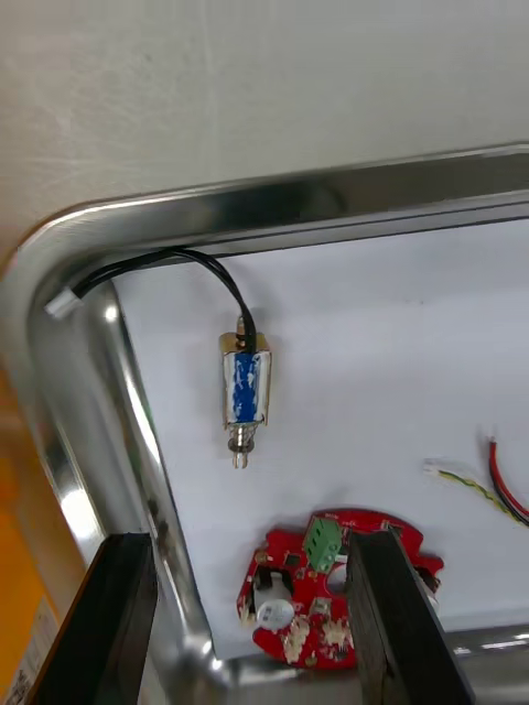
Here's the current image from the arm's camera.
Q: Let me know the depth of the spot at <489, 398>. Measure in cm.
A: 16.6 cm
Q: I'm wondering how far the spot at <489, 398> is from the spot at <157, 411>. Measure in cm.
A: 12.7 cm
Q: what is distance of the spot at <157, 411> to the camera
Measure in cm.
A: 16.1 cm
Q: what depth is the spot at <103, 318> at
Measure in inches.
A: 5.5 in
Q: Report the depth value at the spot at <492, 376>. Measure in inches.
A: 6.4 in
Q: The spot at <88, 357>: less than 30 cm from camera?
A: yes
